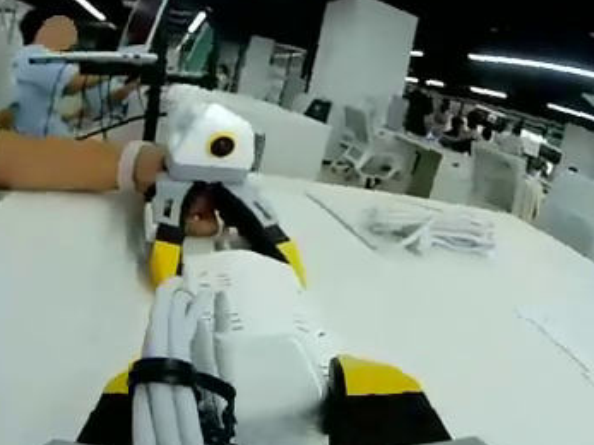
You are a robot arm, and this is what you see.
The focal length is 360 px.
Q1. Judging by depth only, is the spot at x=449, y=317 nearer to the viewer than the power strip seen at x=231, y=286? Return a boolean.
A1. False

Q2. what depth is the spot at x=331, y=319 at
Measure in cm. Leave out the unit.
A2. 28.4

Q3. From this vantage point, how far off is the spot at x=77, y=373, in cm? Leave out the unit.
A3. 16.1

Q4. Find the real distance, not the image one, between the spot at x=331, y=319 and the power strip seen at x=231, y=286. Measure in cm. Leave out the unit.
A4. 9.4

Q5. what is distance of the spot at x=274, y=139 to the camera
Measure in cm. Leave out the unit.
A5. 218.1

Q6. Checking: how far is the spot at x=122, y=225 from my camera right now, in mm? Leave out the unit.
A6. 343

